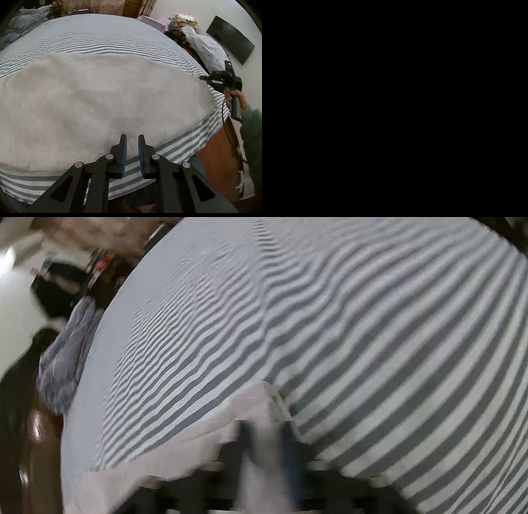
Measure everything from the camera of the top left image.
Which is nearer to the camera, would you say: the bed at (x=101, y=35) or point (x=118, y=103)? Point (x=118, y=103)
What is the depth value of the pants at (x=101, y=101)? Roughly is fine. 153 mm
Which is nearer in depth, point (x=98, y=109) or point (x=84, y=166)? Point (x=84, y=166)
Let me know how far beyond point (x=150, y=133) point (x=139, y=54) sits along the viewing direction. Roughly is fine. 157 mm
